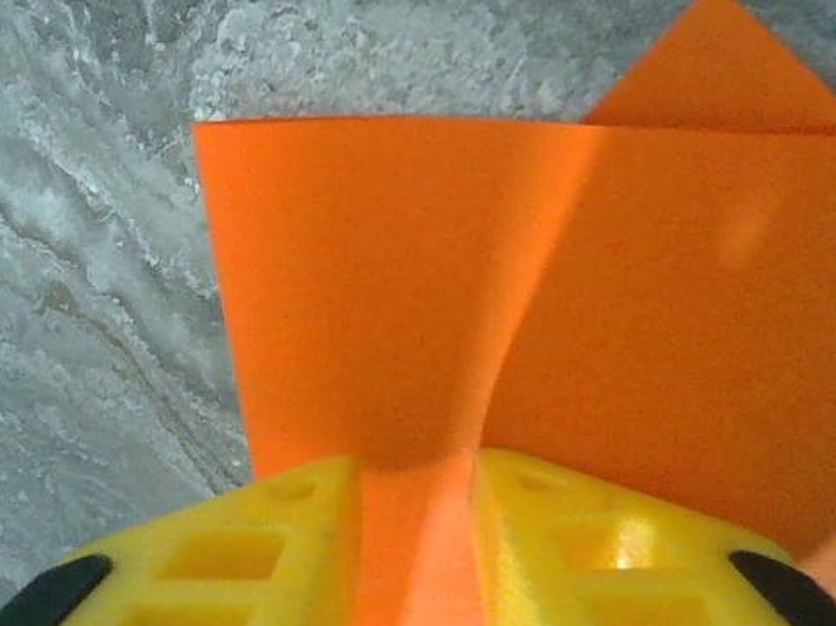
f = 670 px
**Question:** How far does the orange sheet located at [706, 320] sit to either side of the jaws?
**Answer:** About 1.2 inches right, I think.

